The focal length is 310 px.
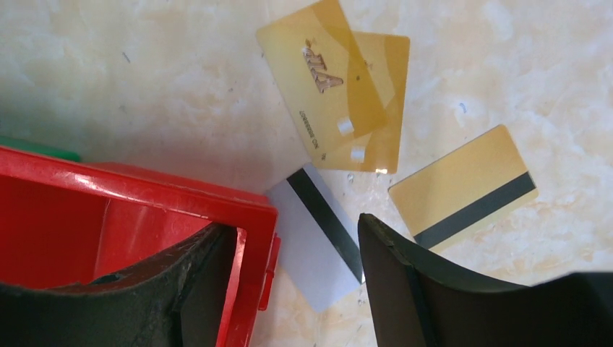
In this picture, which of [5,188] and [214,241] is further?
[5,188]

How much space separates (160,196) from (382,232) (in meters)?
0.082

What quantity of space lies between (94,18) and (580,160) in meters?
0.321

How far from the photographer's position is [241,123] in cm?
19.6

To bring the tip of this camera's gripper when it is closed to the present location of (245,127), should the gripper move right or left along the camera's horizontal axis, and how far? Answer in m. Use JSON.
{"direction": "left", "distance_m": 0.035}

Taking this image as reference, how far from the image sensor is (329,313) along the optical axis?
20.7cm

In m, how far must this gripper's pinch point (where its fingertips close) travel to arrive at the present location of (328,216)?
0.056

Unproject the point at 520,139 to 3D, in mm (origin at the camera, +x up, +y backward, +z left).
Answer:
(24, -200, -138)

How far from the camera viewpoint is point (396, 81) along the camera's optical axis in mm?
195

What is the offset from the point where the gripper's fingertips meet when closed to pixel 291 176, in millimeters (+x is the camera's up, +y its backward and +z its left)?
(20, -50, 6)

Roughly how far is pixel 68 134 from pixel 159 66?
7.2 centimetres

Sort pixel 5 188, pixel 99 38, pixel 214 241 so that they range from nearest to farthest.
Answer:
1. pixel 214 241
2. pixel 5 188
3. pixel 99 38

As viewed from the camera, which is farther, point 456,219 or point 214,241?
point 456,219

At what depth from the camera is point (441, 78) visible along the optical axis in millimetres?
196

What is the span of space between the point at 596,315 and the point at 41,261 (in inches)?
8.78

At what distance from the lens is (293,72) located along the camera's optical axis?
0.194 meters

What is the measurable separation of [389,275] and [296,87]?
5.25 inches

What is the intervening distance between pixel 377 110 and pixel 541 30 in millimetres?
115

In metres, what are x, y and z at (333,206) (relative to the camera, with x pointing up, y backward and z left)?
(-0.020, -0.201, -0.017)

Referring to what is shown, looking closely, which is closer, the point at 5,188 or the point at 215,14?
the point at 5,188

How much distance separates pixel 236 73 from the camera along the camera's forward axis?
19.3 cm

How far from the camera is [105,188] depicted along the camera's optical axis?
4.42 inches

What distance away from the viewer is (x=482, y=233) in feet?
0.672

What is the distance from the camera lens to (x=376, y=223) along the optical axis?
0.415 feet

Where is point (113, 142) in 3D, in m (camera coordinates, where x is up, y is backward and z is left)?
(0.021, -0.195, 0.122)

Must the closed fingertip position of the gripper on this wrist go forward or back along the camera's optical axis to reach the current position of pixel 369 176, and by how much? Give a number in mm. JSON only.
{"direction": "forward", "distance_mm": 51}

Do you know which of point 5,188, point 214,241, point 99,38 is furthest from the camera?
point 99,38
